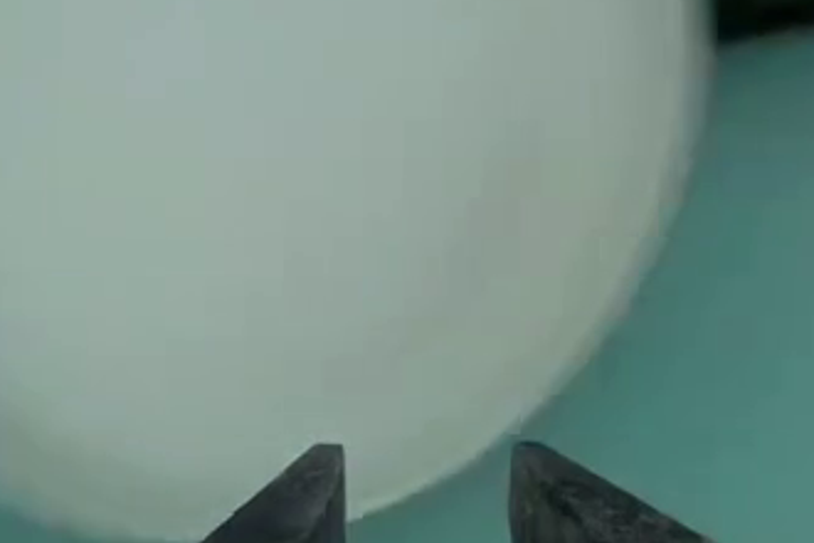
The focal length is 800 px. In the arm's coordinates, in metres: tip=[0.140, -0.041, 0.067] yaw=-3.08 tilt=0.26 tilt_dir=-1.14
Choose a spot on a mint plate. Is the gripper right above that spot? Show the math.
Mint plate: pixel (215, 178)
Where the gripper would land: (445, 394)
Gap right in the image: about -0.048 m
Gap up in the image: about 0.045 m
Image right, in the arm's axes = (cos(yaw), sin(yaw)) = (cos(-3.08), sin(-3.08)) = (-0.998, -0.062)
Image up, in the arm's axes = (-sin(yaw), cos(yaw)) = (0.062, -0.998)
Move = gap right * image right + gap up * image up = -0.048 * (-0.998, -0.062) + 0.045 * (0.062, -0.998) = (0.051, -0.042) m
Target = tip + move = (0.140, -0.041) + (0.051, -0.042) = (0.191, -0.083) m
Distance to move = sqrt(0.051^2 + (-0.042)^2) = 0.066 m
Lined up (within 0.02 m)? 0.066 >= 0.02, so no
